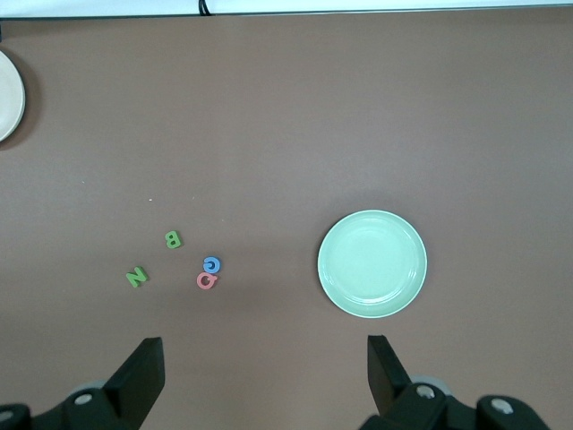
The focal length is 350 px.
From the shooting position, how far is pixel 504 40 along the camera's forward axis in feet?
2.072

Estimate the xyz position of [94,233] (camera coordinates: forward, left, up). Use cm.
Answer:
(66.0, 37.2, -3.2)

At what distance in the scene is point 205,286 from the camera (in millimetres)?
651

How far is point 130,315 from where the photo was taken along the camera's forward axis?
665 mm

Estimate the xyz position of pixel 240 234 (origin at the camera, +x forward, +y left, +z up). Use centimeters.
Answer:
(65.4, 9.1, -3.4)

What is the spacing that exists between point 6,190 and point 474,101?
902mm

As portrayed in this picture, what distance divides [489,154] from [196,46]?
581 millimetres

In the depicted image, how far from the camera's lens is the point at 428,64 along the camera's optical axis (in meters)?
0.635

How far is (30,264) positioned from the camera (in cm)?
66.5

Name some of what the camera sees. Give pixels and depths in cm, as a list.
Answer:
- pale green plate [372, 263]: 64.7 cm

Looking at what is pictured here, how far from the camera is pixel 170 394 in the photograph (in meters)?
0.670

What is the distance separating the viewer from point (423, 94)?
0.637 m

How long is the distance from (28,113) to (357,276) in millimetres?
697

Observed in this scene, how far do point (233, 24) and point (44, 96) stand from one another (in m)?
0.383

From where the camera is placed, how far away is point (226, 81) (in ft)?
2.109
